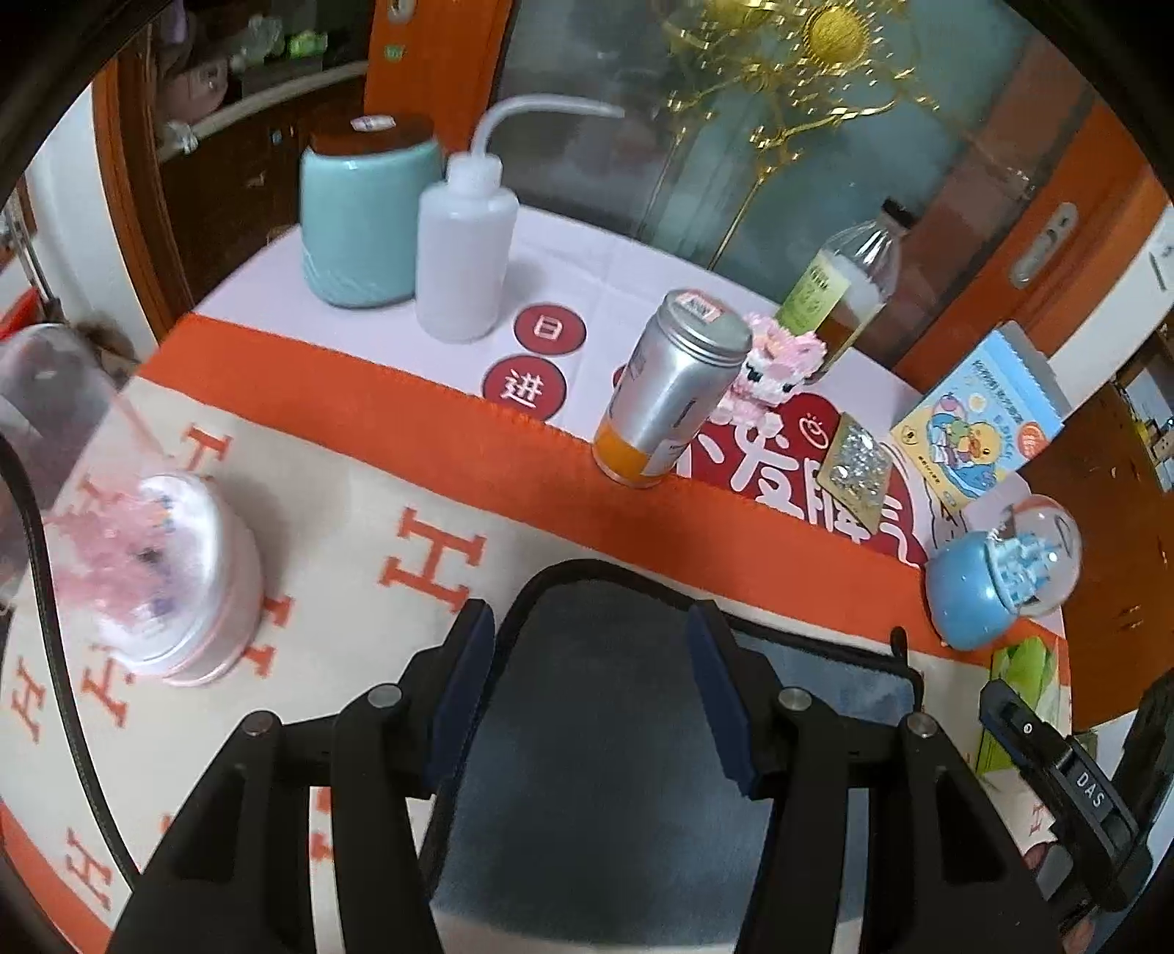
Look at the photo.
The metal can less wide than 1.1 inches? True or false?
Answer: false
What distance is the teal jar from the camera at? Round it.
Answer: about 8 inches
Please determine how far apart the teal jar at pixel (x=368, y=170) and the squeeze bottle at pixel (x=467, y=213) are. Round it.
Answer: about 3 inches
